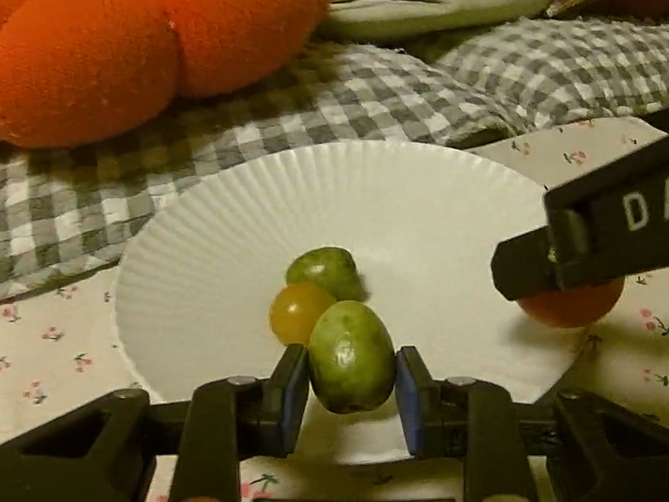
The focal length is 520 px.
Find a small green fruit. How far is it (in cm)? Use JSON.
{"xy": [327, 273], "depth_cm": 23.5}
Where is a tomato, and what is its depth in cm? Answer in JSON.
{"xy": [570, 308], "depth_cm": 14.4}
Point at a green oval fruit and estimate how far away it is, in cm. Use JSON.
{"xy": [351, 365], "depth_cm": 14.1}
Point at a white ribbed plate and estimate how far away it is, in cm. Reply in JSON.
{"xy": [221, 241], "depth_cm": 26.3}
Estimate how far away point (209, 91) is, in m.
0.32
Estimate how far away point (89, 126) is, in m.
0.27
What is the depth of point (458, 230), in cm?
27.1
